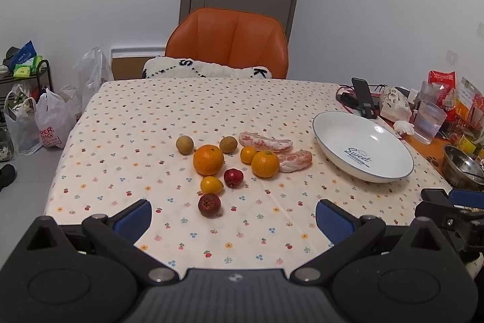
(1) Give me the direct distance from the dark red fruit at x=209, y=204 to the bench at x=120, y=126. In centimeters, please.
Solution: 23.8 centimeters
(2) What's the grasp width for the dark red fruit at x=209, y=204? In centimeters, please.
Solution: 2.7 centimeters
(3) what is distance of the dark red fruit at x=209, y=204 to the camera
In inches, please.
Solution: 10.7 inches
